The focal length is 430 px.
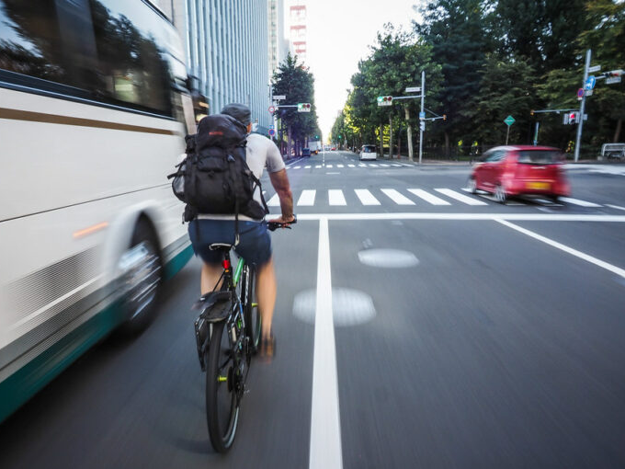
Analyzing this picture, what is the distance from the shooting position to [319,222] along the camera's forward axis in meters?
9.37

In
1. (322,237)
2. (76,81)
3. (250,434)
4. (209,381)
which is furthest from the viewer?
(322,237)

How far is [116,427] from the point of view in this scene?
2515 millimetres

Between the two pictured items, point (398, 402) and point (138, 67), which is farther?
point (138, 67)

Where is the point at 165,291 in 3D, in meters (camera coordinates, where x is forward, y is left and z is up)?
(4.94, 1.68, -0.66)

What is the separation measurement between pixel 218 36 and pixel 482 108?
27.9m

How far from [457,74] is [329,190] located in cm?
3804

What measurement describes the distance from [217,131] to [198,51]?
1567 inches

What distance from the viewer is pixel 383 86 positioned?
1728 inches

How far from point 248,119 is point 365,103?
57.2 meters

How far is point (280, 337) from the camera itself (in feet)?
12.1

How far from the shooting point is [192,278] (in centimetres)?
548

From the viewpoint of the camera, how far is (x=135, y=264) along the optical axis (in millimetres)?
3740

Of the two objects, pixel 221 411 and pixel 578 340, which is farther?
pixel 578 340

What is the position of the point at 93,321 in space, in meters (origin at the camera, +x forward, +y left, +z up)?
(3.00, 1.52, -0.60)

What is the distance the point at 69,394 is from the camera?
9.38 feet

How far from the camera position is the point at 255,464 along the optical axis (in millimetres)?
2205

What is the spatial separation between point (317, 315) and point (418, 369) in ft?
4.11

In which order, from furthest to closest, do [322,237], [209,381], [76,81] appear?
1. [322,237]
2. [76,81]
3. [209,381]

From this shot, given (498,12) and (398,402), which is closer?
(398,402)

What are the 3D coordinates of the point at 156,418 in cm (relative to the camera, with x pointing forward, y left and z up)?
(260, 94, -111)

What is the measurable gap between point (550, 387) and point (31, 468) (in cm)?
310

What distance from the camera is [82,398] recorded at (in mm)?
2803
